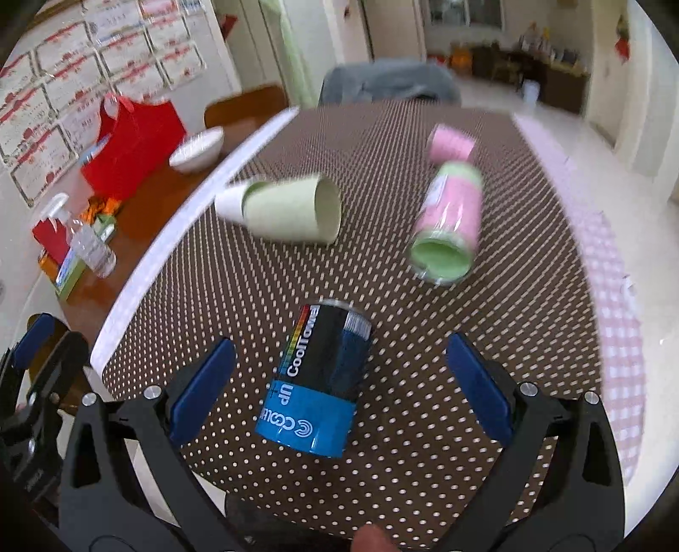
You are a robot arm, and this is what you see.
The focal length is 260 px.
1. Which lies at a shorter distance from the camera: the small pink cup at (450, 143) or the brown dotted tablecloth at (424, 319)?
The brown dotted tablecloth.
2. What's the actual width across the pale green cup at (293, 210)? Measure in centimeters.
Approximately 7.0 cm.
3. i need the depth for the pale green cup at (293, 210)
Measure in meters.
Approximately 0.269 m.
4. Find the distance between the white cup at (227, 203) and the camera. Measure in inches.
Approximately 13.2 in.
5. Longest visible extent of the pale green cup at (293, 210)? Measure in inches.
Approximately 4.8 in.
